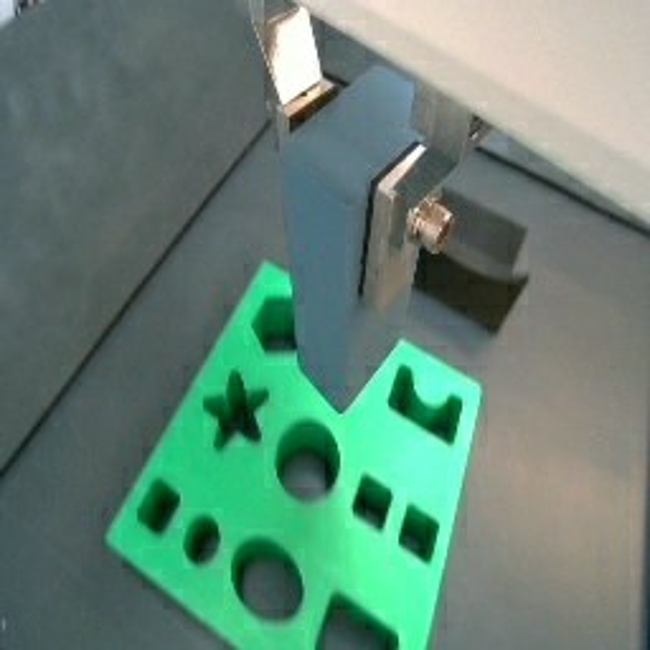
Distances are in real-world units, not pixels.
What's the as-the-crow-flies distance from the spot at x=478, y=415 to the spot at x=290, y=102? Around 34.7 cm.
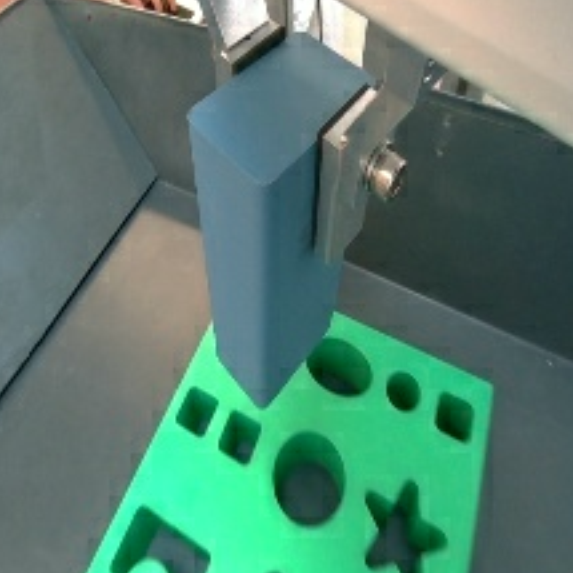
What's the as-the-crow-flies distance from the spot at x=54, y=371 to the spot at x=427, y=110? Around 39.3 cm.
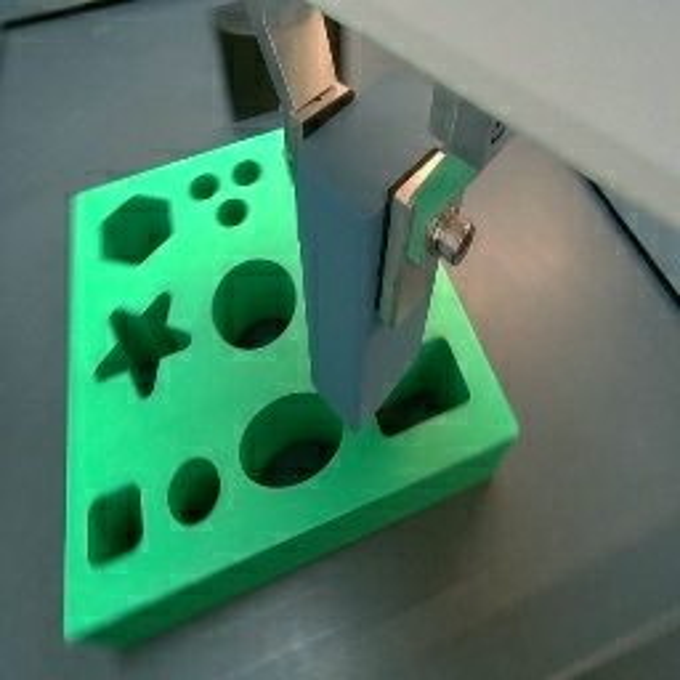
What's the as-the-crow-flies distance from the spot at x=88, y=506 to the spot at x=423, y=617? Around 18.0 cm.
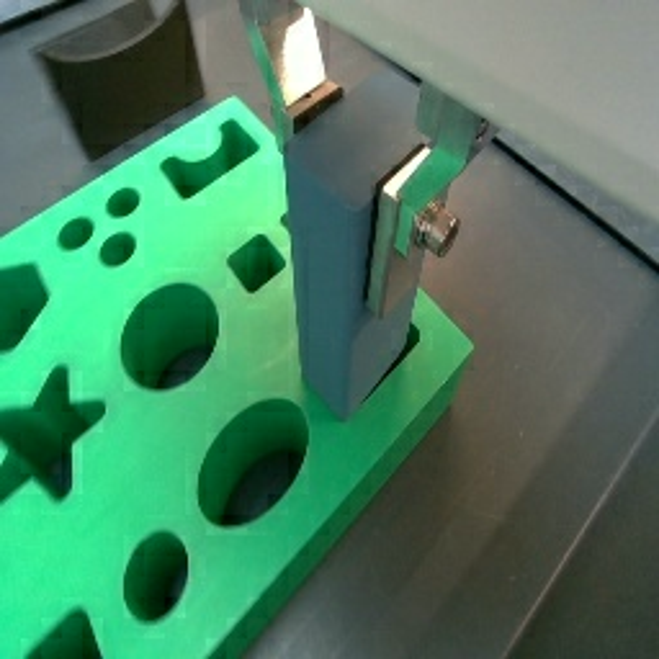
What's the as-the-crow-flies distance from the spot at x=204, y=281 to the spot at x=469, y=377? Around 16.8 cm.
